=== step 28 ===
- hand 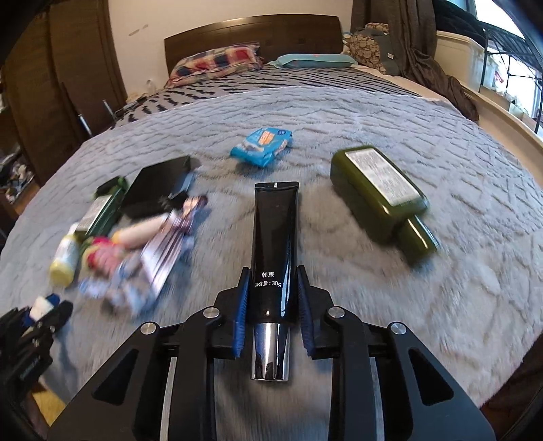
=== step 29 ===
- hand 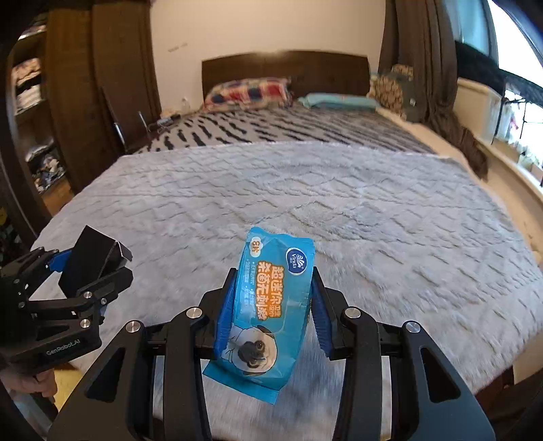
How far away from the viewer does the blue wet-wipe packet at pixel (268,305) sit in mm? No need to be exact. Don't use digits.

Ninety-nine millimetres

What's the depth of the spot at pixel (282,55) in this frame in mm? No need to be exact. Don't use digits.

One thousand three hundred forty-one millimetres

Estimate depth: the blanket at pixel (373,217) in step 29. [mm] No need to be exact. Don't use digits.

Three hundred forty-three millimetres

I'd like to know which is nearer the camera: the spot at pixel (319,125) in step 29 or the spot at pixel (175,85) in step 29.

The spot at pixel (319,125) in step 29

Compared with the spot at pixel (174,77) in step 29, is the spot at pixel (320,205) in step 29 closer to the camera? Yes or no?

Yes

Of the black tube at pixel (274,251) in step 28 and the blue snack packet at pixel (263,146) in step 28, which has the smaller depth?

The black tube

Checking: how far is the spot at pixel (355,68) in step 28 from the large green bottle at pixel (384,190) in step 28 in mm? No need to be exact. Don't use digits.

One thousand four hundred eighty millimetres

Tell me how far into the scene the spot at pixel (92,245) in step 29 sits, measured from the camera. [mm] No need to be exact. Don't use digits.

One hundred twenty-six millimetres

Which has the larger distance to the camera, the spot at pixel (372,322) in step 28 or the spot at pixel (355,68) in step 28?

The spot at pixel (355,68) in step 28

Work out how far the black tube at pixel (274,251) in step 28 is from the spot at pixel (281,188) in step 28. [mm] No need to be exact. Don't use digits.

Sixty-one millimetres

